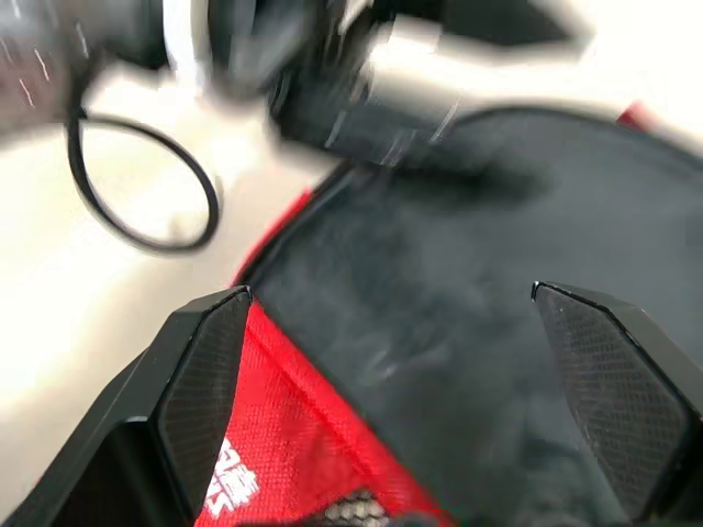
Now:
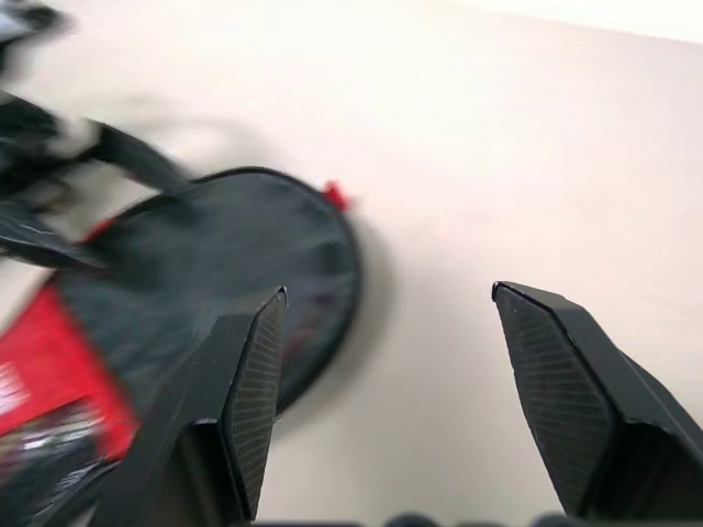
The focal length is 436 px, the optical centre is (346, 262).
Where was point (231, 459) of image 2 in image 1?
on the gripper
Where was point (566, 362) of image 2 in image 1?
on the gripper
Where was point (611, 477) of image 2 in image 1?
on the gripper
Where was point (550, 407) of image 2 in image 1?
on the gripper
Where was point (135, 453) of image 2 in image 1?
on the gripper
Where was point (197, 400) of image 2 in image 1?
on the gripper
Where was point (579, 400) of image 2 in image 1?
on the gripper
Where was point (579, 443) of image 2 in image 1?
on the gripper
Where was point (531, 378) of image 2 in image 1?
on the gripper
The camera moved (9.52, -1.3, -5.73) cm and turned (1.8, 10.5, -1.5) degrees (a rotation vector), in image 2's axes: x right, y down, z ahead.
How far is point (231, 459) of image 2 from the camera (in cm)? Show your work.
Match in image 1: it moves with the camera, so can't triangulate
Estimated depth: about 6.3 cm
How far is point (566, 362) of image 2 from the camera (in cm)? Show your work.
Match in image 1: it moves with the camera, so can't triangulate
Estimated depth: about 7.2 cm
